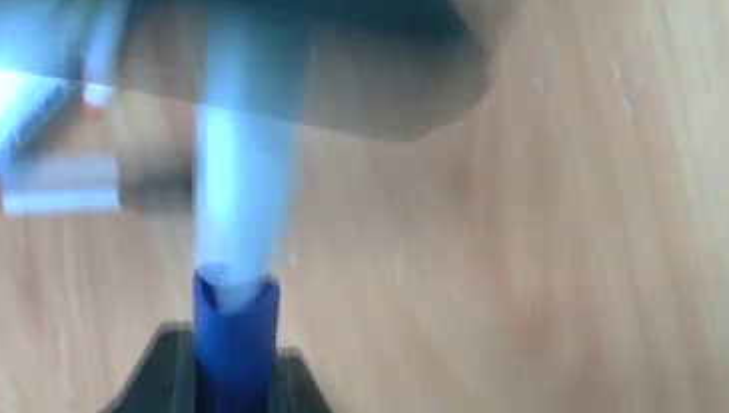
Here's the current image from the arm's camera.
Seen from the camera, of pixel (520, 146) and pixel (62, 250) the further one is pixel (62, 250).
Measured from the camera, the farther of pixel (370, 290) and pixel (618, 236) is pixel (370, 290).
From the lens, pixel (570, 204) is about 25.6 centimeters away.
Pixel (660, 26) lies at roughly 23.5 centimeters from the camera.
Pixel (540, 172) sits 25.8 centimeters from the camera.
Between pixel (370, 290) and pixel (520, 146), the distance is 7.0 centimeters.
